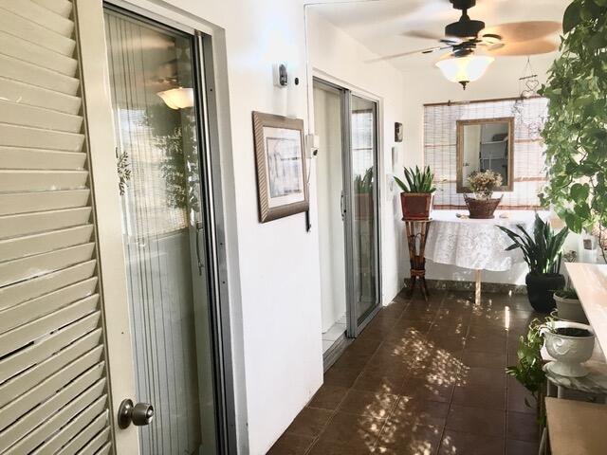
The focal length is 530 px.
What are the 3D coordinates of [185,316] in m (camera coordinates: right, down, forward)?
(-0.48, 0.36, 2.15)

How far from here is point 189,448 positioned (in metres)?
2.18

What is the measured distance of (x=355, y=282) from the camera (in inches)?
169

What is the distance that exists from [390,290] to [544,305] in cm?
139

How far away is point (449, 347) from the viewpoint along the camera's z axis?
393 centimetres

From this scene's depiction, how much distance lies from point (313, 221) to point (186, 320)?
4.05ft

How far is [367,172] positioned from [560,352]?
2.85 m

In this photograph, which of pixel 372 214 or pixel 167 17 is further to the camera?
pixel 372 214

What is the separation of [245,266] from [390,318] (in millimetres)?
2612

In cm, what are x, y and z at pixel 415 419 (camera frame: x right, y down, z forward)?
(61, 105, 288)

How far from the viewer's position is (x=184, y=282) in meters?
2.13

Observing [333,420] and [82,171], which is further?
[333,420]

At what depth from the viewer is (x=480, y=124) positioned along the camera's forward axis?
17.7 feet

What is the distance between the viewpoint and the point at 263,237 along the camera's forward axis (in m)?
2.52

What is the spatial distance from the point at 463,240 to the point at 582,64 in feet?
13.2

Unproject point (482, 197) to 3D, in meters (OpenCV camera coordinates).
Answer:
(1.71, -0.29, 5.04)

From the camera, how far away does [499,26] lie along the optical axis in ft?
12.2

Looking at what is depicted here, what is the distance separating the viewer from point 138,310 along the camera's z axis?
1.85m

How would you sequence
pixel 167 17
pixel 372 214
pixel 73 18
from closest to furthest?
1. pixel 73 18
2. pixel 167 17
3. pixel 372 214

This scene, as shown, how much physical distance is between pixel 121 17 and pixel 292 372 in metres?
1.94

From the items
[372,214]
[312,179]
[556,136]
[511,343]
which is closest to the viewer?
[556,136]

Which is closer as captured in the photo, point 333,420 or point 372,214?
point 333,420

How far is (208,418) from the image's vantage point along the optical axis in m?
2.29
